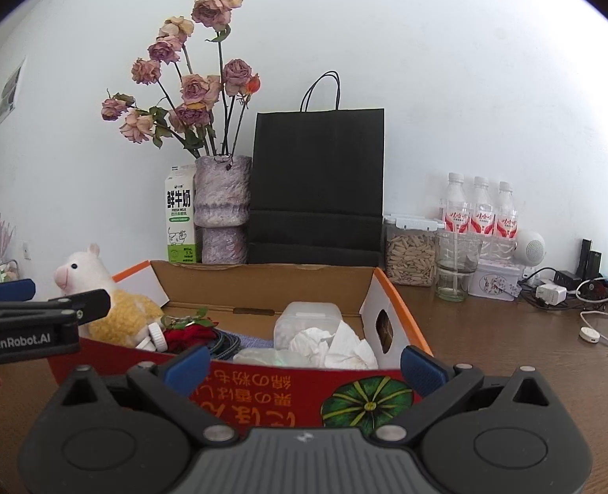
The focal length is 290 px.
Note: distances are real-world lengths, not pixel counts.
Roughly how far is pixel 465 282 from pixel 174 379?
0.495 meters

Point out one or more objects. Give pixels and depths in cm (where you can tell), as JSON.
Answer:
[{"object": "dark cable", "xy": [227, 342]}, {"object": "small white bottle", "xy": [156, 338], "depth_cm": 24.1}, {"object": "milk carton", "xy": [180, 218], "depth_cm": 63.0}, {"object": "black paper bag", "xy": [317, 186], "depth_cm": 53.6}, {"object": "glass", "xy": [457, 265]}, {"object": "seed jar", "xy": [410, 253], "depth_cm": 51.8}]

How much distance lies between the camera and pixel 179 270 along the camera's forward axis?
394 millimetres

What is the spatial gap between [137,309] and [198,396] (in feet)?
0.425

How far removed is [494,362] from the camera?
263 mm

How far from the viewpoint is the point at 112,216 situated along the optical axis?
804mm

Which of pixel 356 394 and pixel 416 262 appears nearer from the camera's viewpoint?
pixel 356 394

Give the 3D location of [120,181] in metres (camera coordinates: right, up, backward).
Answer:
(-0.572, 0.218, -0.774)

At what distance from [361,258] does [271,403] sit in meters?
0.395

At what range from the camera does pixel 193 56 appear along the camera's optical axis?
2.128 ft

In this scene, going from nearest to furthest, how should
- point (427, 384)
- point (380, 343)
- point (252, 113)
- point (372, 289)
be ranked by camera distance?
point (427, 384) → point (380, 343) → point (372, 289) → point (252, 113)

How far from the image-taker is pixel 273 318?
38.2 centimetres

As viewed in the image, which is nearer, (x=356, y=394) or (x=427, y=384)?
(x=427, y=384)

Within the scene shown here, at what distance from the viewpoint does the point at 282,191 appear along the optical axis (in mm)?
553

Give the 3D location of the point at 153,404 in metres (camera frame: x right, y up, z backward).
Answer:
(-0.040, -0.040, -0.062)

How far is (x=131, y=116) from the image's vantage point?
471 millimetres

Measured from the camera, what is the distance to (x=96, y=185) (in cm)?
80.1

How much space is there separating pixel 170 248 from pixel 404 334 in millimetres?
585
